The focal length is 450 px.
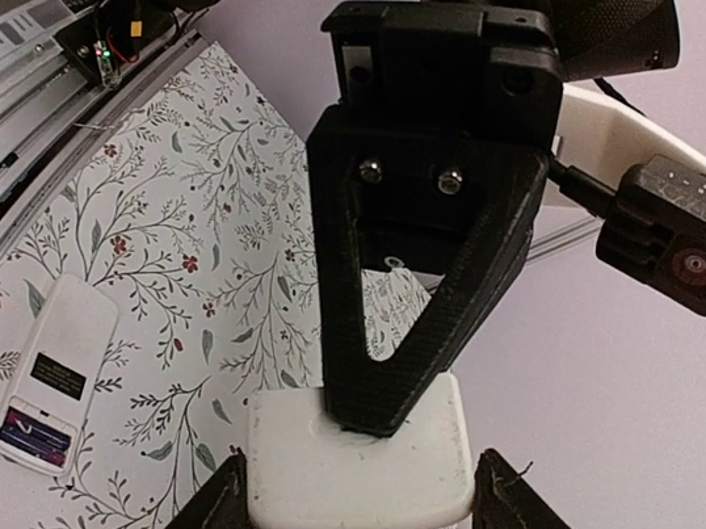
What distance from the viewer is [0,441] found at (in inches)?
7.41

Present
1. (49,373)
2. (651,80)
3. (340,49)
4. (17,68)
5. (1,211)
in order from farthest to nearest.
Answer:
(651,80) > (17,68) > (1,211) > (49,373) > (340,49)

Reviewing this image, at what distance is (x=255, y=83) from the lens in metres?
0.660

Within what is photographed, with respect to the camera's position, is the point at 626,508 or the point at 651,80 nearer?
the point at 626,508

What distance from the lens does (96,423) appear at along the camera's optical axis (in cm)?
26.0

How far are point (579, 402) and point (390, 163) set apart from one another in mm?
705

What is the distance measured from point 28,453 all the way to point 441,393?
25.0 centimetres

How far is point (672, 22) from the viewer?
12.7cm

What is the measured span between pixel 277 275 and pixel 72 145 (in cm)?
26.5

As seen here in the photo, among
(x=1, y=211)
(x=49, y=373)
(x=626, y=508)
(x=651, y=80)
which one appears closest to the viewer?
(x=49, y=373)

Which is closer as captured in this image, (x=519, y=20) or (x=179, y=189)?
(x=519, y=20)

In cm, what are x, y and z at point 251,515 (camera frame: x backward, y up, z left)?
(-8.5, -5.4, 2.2)

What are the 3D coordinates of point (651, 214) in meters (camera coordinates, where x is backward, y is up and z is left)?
(-0.107, 0.013, -0.085)

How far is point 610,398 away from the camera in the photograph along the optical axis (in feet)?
2.054

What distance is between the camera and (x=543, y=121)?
10.1cm

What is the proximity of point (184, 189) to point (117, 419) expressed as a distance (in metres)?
0.238

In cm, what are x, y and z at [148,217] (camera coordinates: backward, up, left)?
(-37.2, 4.1, 18.3)

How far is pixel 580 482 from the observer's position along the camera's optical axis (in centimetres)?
57.6

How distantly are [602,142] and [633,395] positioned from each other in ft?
2.158

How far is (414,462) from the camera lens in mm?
88

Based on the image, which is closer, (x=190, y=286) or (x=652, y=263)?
(x=652, y=263)

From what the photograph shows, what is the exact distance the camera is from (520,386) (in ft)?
2.440

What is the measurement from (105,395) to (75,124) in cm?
23.3
